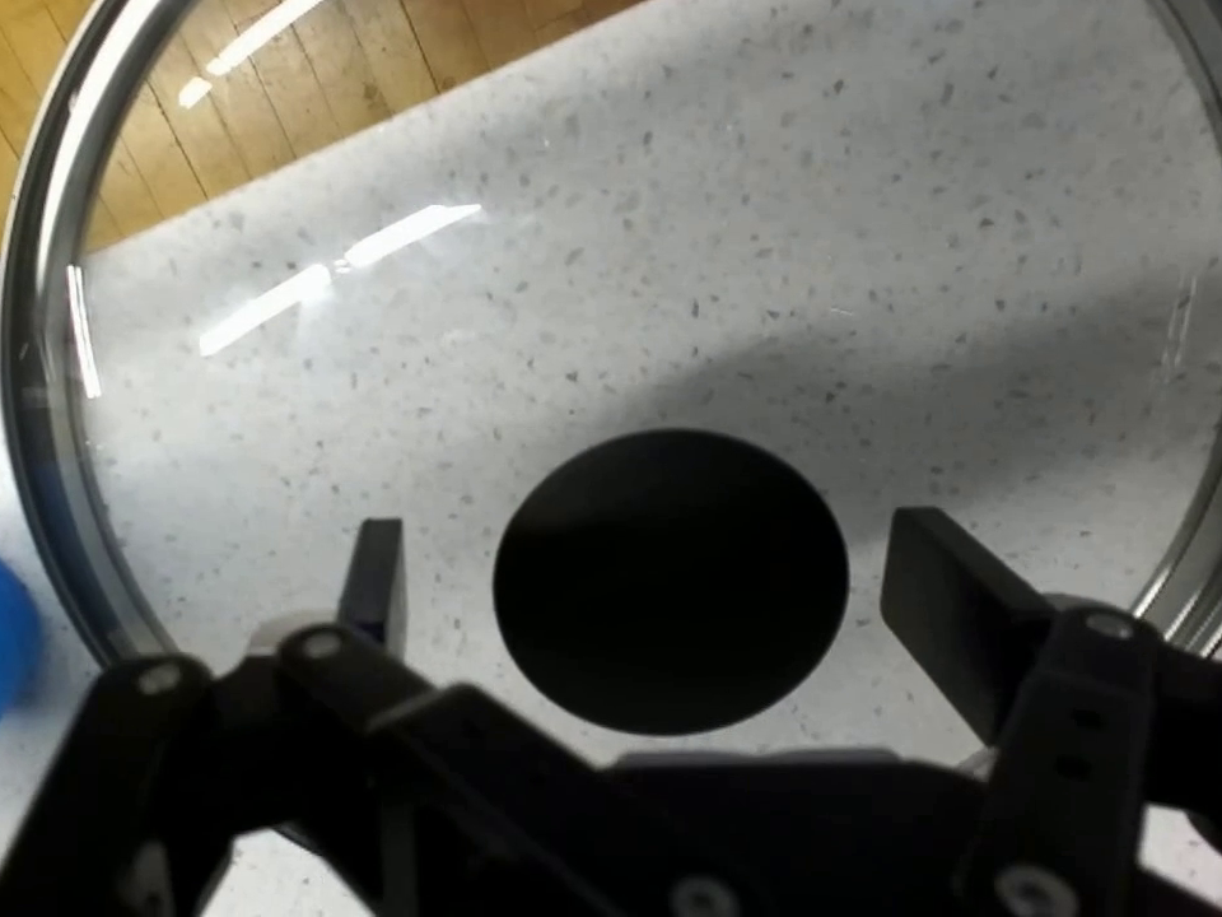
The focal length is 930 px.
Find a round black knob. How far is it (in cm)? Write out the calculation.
Pixel: (671, 581)
Opposite edges: (493, 582), (848, 582)
Size in pixels = 848 - 493 = 355 px
Actual size ≈ 5.7 cm
Depth = focal length * actual size / size in pixels = 930 * 5.7 / 355 = 14.9 cm
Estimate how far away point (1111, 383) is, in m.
0.20
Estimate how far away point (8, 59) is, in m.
1.01
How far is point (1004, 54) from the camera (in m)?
0.18
